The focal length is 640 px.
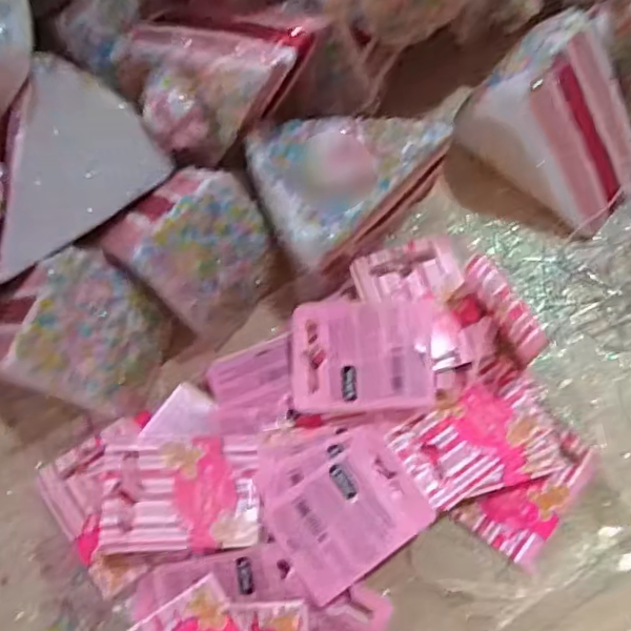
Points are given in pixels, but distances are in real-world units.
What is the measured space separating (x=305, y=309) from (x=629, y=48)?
194mm

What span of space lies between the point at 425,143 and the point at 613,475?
0.545 ft

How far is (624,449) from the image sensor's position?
0.271 m

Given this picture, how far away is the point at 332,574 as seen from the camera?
0.242 metres

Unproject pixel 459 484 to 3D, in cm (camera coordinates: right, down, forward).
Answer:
(5.9, 7.0, 25.5)

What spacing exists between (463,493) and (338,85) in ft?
0.604

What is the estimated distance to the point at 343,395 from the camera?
0.834 ft

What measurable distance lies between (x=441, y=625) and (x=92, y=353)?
17.8 cm

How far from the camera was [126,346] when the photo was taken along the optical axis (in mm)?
268

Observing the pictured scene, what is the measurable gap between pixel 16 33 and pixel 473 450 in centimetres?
22.9

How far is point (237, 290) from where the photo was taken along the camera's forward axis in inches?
11.05

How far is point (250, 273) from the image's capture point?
0.280 metres

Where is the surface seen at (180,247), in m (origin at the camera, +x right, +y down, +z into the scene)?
(-0.052, -0.026, 0.252)

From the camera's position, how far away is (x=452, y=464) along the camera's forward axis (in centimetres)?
25.8

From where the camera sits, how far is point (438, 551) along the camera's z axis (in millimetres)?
261

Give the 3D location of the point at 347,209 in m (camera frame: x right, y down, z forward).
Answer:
(0.014, -0.043, 0.265)

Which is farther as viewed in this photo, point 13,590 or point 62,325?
point 13,590

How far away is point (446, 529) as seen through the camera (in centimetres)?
26.3

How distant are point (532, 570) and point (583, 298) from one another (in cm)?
12.7
